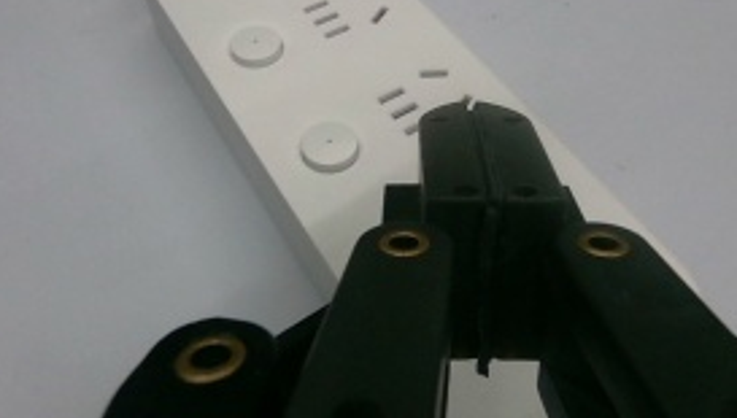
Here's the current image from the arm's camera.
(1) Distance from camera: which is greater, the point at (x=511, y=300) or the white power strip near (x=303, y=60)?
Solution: white power strip near (x=303, y=60)
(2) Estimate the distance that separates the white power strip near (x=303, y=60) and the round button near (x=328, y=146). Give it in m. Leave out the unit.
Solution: 0.033
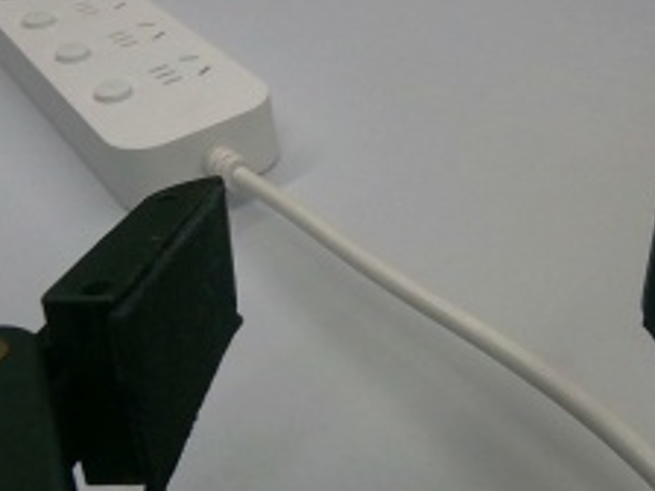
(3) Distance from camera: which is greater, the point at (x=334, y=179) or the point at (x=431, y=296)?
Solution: point at (x=334, y=179)
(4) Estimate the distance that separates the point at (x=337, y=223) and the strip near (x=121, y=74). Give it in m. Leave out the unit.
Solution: 0.111
